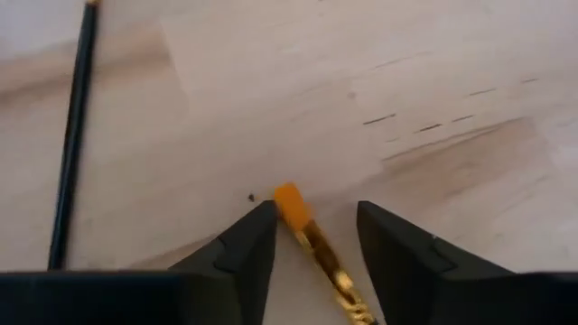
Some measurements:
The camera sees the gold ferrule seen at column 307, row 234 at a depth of 106 mm.
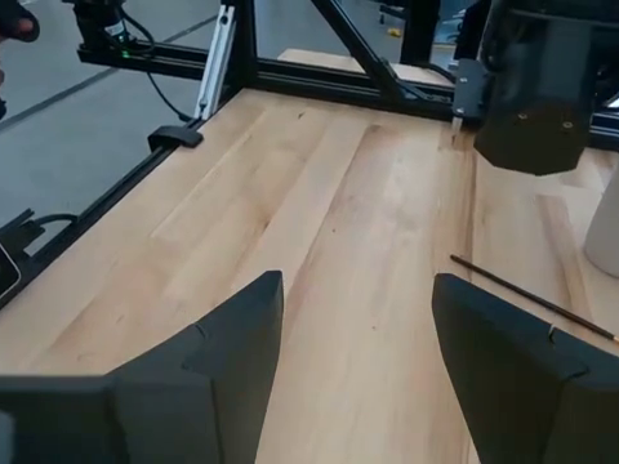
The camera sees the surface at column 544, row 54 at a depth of 222 mm.
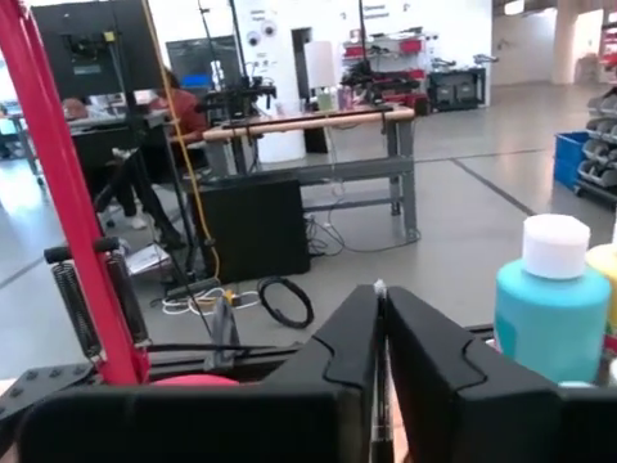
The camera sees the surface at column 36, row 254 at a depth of 3432 mm.
